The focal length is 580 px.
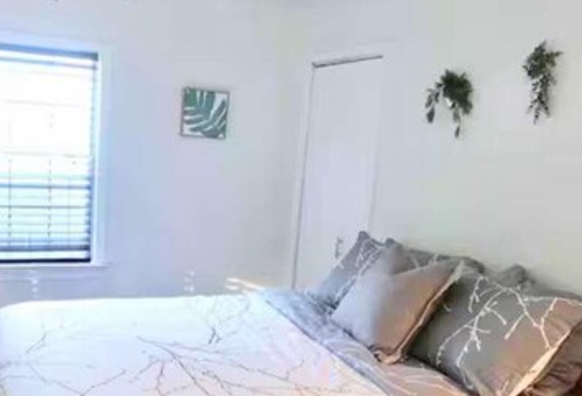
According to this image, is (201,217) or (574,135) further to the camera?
(201,217)

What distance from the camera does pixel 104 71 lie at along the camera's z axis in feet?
11.9

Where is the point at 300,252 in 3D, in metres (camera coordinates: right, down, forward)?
(0.06, 0.39, 4.10)

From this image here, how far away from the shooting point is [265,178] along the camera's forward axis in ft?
13.7

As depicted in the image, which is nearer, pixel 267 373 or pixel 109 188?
pixel 267 373

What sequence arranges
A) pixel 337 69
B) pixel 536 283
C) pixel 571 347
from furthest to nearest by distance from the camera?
pixel 337 69 → pixel 536 283 → pixel 571 347

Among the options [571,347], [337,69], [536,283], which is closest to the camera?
[571,347]

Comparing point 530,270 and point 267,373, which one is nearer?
point 267,373

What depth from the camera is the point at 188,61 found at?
12.6 ft

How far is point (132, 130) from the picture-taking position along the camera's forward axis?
12.2ft

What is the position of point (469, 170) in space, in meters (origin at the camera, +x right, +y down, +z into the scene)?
(0.84, -0.13, 2.77)

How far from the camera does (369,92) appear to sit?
3.43m

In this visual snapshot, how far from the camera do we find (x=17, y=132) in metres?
3.49

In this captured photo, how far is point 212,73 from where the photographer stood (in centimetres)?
391

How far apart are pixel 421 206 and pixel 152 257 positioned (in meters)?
1.87

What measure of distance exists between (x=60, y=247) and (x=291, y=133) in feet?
5.71

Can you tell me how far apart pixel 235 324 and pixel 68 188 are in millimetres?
1766

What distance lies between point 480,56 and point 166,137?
2039 mm

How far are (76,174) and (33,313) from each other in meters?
1.46

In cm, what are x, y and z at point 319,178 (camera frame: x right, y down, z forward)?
(19, -13, 389)

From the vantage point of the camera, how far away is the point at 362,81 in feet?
11.5

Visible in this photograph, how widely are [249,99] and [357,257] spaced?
1642mm

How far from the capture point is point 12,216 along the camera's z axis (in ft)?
11.6
